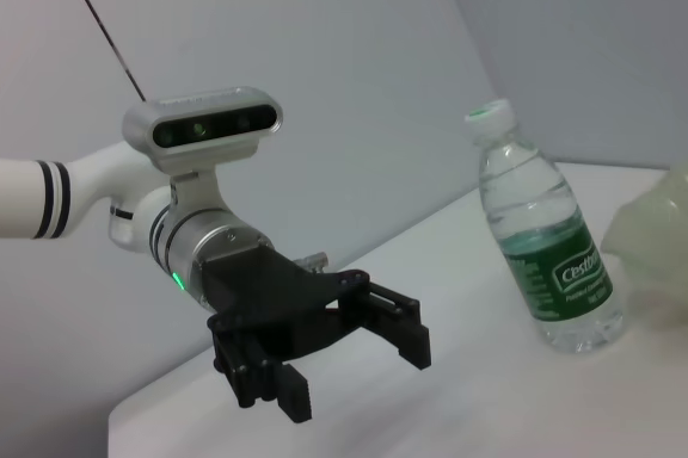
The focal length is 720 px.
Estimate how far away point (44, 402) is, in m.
0.795
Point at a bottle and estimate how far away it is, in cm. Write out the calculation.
Location: (534, 220)
Endpoints: (482, 108), (597, 347)
Size in pixels = sqrt((597 - 482)^2 + (347 - 108)^2) = 265 px
Actual size: about 18.0 cm
Distance = focal length * actual size / size in pixels = 720 * 18.0 / 265 = 48.9 cm
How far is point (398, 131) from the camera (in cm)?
91.6
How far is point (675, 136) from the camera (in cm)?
69.0
